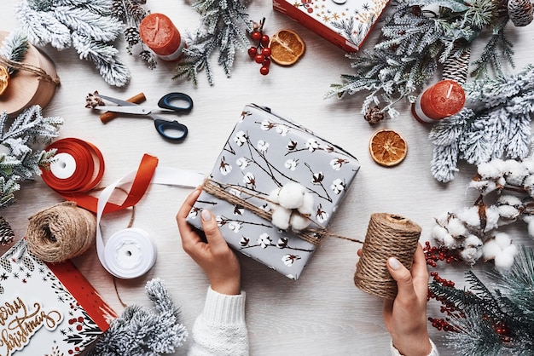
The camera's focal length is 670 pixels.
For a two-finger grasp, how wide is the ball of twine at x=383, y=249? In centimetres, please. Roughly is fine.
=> approximately 6 centimeters
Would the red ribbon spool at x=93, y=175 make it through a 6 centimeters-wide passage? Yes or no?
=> no
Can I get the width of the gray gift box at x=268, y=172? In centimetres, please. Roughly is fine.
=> approximately 17 centimeters
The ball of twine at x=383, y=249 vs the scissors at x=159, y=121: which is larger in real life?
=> the scissors
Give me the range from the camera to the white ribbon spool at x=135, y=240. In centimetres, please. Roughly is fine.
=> approximately 97 centimeters
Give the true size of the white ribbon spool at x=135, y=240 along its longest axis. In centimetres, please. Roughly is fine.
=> approximately 18 centimeters
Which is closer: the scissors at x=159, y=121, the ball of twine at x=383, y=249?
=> the ball of twine
